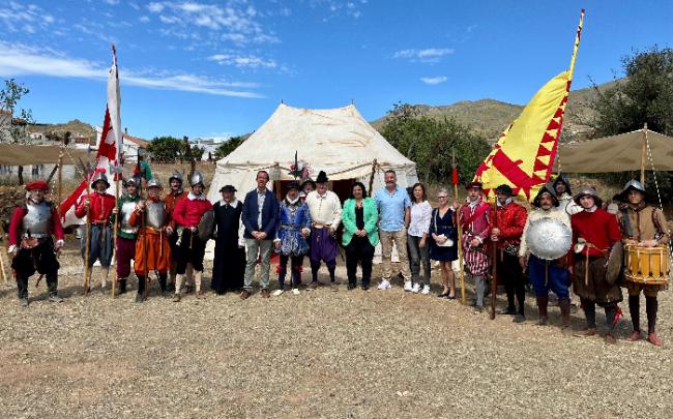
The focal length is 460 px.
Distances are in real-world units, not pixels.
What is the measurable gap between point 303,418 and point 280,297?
3.14 m

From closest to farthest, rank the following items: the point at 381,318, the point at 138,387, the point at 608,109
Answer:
the point at 138,387, the point at 381,318, the point at 608,109

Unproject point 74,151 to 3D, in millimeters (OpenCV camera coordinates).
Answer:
(-7036, -1554, 12445)

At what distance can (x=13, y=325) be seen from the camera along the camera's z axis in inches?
200

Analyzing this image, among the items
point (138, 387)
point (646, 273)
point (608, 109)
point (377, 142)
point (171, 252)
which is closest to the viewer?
point (138, 387)

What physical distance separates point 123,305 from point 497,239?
4603 mm

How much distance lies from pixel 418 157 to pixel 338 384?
2099 cm

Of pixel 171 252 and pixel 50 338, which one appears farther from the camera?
pixel 171 252

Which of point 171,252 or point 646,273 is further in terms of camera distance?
point 171,252

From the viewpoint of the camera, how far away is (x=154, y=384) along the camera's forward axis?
3.61 meters

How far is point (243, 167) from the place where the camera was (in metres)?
9.14

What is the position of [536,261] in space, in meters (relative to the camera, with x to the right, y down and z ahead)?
(2.08, 0.54, 4.82)

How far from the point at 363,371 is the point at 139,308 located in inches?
128

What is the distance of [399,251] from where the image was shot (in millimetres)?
6488

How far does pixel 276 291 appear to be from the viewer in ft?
20.8

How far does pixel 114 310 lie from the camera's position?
5.64 m

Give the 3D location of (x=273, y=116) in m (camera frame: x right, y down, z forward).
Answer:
(-1.45, -2.16, 10.77)

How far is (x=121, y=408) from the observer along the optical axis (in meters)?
3.22

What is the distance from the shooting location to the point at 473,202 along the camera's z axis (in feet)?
18.3

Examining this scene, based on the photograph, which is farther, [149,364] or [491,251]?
[491,251]

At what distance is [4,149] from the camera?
9.92 m

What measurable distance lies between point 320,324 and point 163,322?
1.77 metres

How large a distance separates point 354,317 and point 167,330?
2050mm
